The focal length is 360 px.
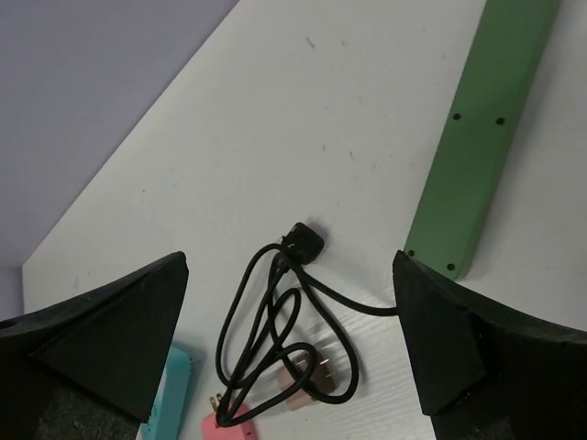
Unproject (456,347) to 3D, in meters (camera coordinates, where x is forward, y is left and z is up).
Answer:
(0.088, -0.038, -0.032)

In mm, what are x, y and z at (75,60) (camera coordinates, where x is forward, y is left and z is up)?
(510, 322, 226)

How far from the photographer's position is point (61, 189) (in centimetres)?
71.4

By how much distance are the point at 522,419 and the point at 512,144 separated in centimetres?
27.2

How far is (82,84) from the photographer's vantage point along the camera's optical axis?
0.55 m

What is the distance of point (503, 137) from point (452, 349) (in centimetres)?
22.2

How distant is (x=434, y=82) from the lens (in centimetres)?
33.0

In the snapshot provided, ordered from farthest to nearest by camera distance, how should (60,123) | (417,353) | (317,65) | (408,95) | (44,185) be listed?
1. (44,185)
2. (60,123)
3. (317,65)
4. (408,95)
5. (417,353)

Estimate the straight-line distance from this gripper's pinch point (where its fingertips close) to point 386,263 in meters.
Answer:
0.20

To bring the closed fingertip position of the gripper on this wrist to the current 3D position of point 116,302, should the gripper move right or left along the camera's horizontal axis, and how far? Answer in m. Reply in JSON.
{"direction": "left", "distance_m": 0.044}

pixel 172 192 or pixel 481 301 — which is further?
pixel 172 192

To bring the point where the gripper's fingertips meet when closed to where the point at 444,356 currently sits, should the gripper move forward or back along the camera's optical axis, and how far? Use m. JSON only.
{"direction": "back", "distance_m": 0.054}

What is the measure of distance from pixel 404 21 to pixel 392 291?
10.47 inches

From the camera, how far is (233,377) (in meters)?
0.39

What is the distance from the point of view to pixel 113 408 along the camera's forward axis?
0.09m

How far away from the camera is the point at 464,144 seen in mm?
275

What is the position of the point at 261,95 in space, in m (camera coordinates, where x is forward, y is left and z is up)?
(0.461, 0.050, 0.156)

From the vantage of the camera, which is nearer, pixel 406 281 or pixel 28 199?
pixel 406 281

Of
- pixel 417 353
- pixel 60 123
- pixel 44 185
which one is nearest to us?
pixel 417 353

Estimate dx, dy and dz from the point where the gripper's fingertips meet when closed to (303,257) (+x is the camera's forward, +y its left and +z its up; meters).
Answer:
(0.218, -0.008, -0.021)

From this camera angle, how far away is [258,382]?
0.39 m

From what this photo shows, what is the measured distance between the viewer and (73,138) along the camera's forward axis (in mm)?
624

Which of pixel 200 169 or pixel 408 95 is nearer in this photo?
pixel 408 95

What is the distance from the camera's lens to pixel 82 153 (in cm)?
65.8

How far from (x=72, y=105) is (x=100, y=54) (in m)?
0.11

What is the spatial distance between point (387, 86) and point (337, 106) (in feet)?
0.19

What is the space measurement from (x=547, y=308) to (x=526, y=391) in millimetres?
241
